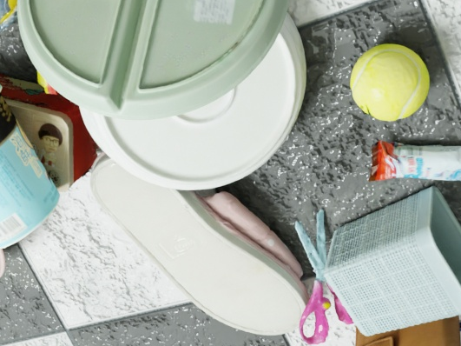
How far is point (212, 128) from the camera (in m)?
0.670
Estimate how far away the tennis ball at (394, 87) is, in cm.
67.6
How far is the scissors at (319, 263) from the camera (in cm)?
78.3
